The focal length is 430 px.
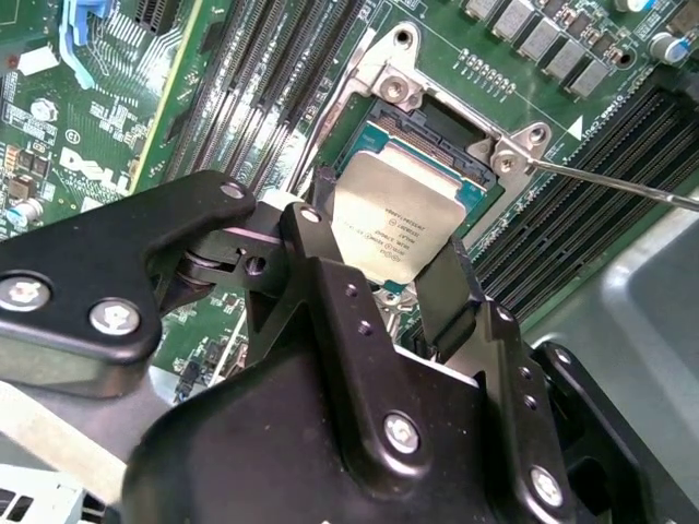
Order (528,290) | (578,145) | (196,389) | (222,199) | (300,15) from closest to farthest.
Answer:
(222,199), (300,15), (578,145), (528,290), (196,389)

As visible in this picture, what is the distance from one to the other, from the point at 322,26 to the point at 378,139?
0.123 ft

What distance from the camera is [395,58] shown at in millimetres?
133

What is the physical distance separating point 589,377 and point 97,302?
115mm

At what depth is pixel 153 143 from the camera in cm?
12.2

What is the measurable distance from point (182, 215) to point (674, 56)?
0.469ft

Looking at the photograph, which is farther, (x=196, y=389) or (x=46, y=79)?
(x=196, y=389)

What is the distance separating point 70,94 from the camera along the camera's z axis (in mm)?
145

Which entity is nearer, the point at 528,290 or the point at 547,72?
the point at 547,72

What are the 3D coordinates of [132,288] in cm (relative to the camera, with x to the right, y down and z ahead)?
(-3.3, 0.5, 6.7)

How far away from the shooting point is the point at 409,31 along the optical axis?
13.0cm

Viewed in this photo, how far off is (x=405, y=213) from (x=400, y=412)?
0.291 feet

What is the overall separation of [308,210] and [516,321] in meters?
0.065

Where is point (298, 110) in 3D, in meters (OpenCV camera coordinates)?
(-0.017, -0.050, 0.144)

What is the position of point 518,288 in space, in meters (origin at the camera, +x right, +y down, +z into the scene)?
(0.072, 0.012, 0.182)

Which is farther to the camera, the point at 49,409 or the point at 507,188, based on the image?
the point at 507,188

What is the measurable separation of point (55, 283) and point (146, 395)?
0.021 metres

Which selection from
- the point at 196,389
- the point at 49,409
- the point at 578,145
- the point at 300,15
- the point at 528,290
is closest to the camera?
the point at 49,409

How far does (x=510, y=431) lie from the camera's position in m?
0.076

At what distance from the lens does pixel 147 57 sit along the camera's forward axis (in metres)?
0.138

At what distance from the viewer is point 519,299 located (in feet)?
0.608

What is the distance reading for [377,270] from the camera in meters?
0.157

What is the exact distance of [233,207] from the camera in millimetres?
100
